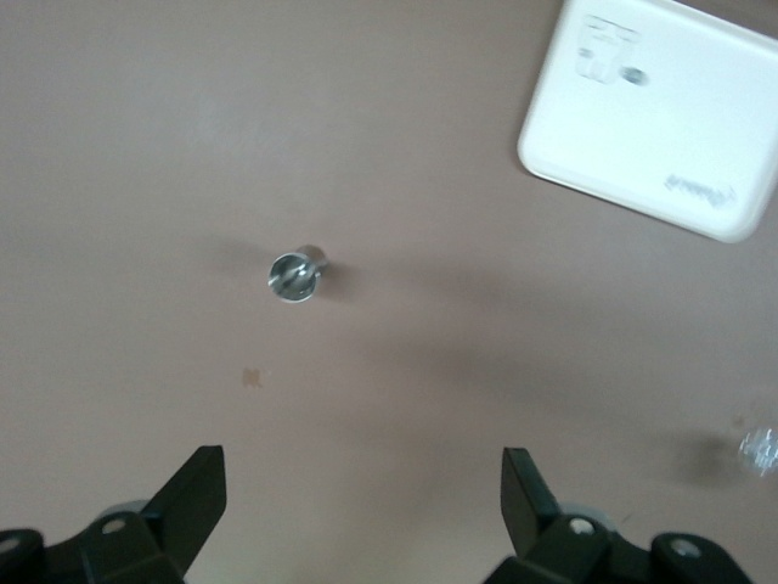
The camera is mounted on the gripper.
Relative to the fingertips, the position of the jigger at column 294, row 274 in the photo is higher.
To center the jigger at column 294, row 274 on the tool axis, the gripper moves 8.5cm left and 5.8cm up.
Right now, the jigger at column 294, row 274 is 31.7cm from the gripper tips.
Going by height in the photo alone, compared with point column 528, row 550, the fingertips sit higher.
